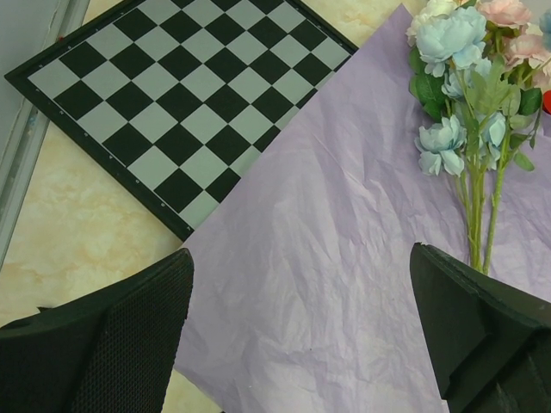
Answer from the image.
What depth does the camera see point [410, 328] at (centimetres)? 38.2
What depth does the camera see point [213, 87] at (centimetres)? 42.1
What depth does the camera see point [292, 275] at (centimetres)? 36.8
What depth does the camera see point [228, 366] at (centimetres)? 34.7
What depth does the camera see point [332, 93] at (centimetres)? 40.0
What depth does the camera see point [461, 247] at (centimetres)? 40.9
